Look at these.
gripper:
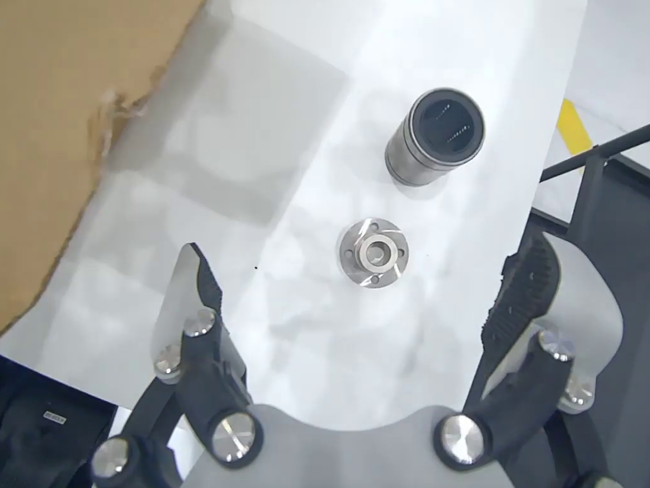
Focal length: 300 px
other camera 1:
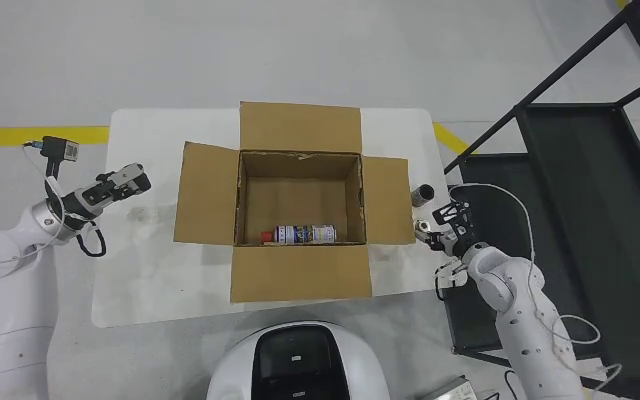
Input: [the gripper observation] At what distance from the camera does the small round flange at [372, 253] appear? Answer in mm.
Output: 246
